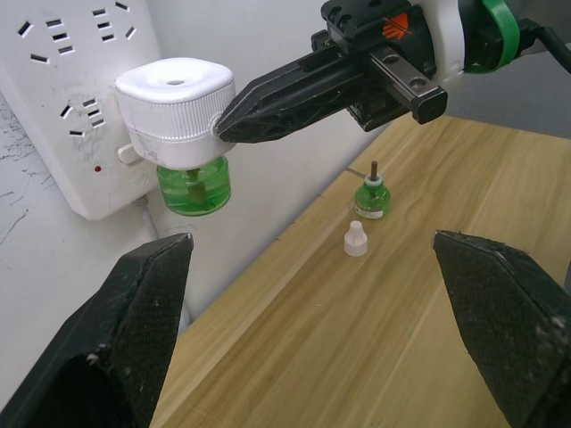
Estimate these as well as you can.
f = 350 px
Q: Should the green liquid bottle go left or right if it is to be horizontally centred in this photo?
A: left
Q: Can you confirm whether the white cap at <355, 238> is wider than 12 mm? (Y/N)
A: Y
